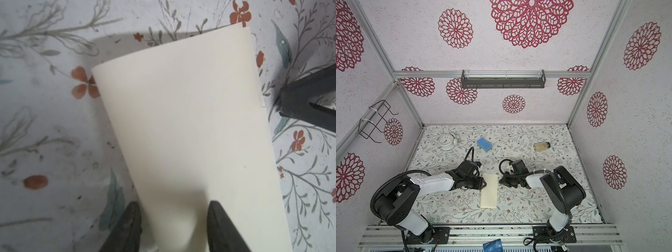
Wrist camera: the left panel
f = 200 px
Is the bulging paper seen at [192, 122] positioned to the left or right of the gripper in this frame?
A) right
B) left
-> A
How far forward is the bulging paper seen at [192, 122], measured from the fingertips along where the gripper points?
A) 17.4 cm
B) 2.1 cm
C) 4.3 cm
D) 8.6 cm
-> B
